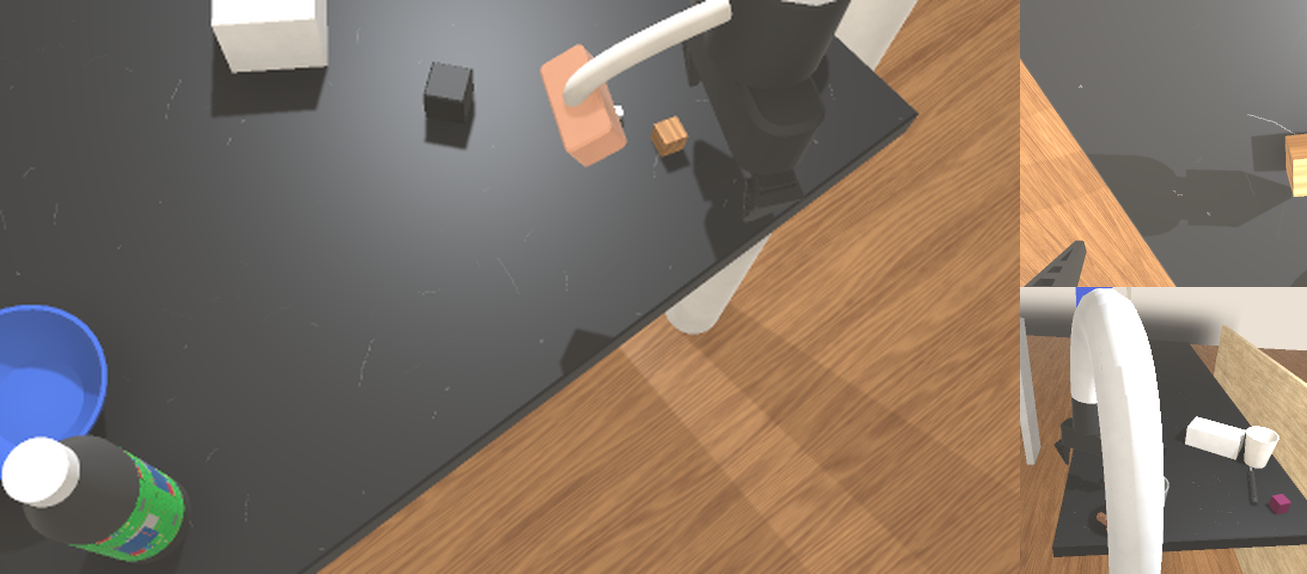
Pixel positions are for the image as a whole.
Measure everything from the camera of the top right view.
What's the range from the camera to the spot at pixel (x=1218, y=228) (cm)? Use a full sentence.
Relative to the camera, the spot at pixel (x=1218, y=228) sits at a depth of 16.9 centimetres.
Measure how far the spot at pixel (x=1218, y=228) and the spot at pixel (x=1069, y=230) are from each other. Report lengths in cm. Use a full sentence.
The Euclidean distance from the spot at pixel (x=1218, y=228) to the spot at pixel (x=1069, y=230) measures 137.5 centimetres.
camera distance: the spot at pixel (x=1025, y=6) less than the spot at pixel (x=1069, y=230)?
yes
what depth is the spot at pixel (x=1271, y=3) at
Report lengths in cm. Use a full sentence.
The depth of the spot at pixel (x=1271, y=3) is 11.3 centimetres.
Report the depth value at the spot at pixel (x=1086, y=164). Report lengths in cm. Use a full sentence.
The spot at pixel (x=1086, y=164) lies at roughly 125.2 centimetres from the camera.
